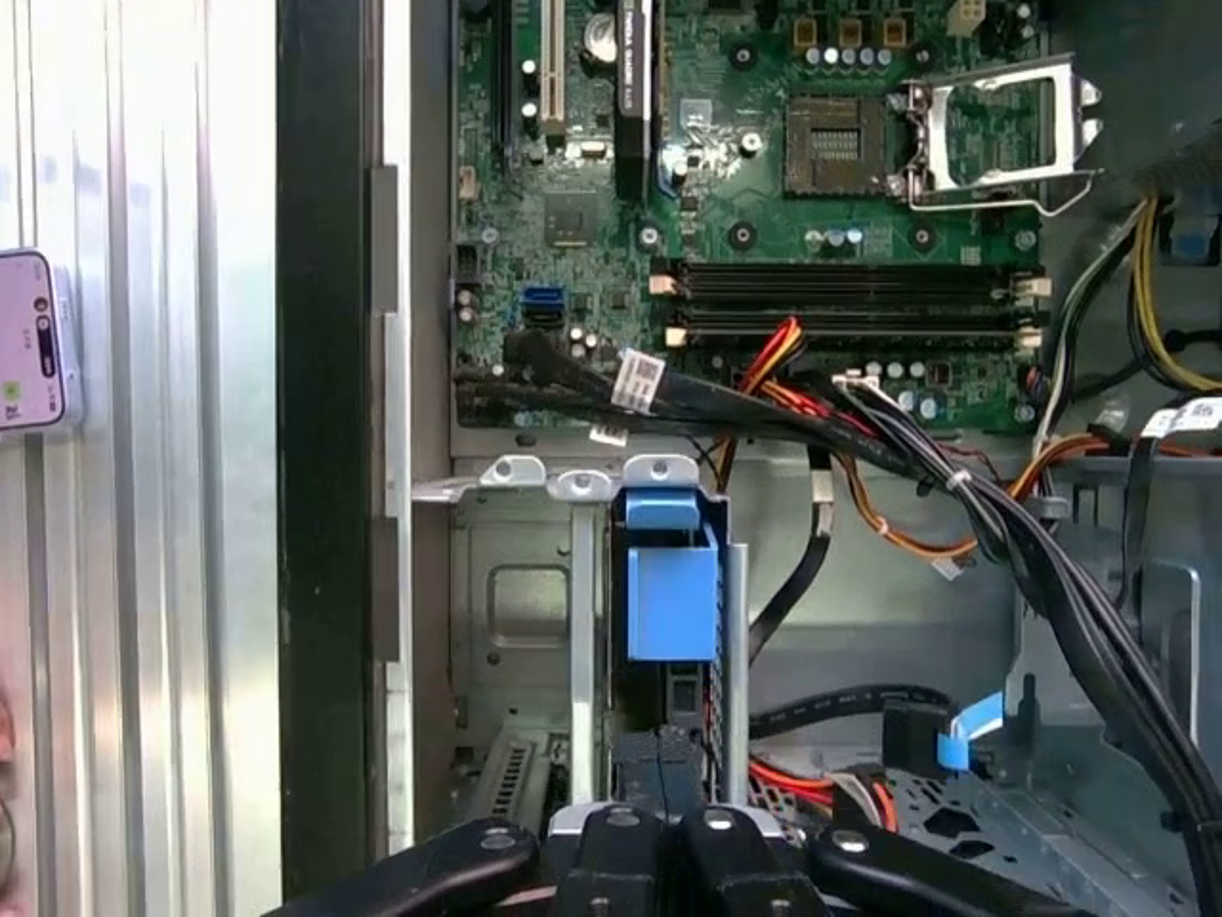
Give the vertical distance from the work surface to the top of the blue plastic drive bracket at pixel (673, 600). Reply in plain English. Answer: Its top is 16.1 cm up.
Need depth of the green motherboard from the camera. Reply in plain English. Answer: Roughly 31.4 cm from the viewpoint.
